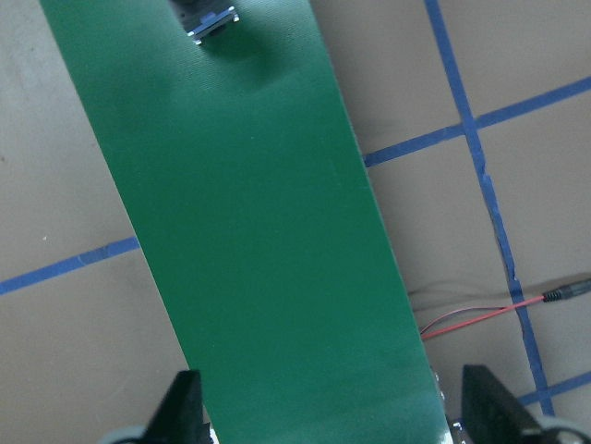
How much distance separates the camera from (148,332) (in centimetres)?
34.8

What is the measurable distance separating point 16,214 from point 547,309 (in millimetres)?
434

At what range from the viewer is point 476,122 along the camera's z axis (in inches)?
13.18

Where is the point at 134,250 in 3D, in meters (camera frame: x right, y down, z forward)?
(-0.129, 0.022, 0.339)

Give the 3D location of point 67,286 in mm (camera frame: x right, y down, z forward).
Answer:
(-182, 51, 340)

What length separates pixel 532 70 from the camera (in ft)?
1.086

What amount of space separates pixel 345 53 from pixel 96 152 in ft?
0.670

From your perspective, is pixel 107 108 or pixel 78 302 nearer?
pixel 107 108

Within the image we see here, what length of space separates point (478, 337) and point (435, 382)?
0.307ft

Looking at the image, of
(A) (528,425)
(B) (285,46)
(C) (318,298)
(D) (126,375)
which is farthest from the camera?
(D) (126,375)

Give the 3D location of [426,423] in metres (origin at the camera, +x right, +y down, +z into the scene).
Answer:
(0.087, 0.135, 0.288)

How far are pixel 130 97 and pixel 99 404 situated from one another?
254mm

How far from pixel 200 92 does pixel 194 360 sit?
0.168 metres

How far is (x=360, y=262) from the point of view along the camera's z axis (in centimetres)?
27.1

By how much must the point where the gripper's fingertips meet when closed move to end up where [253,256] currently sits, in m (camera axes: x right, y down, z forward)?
(-0.039, -0.036, 0.110)

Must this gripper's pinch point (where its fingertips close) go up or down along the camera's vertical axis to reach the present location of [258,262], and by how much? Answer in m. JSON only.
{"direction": "up", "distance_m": 0.032}

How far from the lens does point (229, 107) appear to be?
0.848 ft

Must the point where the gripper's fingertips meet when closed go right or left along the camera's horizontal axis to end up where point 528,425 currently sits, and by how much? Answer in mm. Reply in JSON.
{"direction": "right", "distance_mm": 47}

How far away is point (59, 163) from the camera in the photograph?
328 mm

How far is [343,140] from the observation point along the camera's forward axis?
26.1 centimetres

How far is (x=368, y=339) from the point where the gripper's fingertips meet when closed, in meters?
0.125

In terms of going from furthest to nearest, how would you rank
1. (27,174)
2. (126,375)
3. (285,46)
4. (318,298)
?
(126,375) → (27,174) → (318,298) → (285,46)

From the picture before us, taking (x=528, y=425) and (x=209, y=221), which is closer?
(x=528, y=425)

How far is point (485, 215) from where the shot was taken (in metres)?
0.345

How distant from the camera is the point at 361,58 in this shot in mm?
326

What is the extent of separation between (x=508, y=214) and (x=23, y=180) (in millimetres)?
381

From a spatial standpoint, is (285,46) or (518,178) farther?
(518,178)
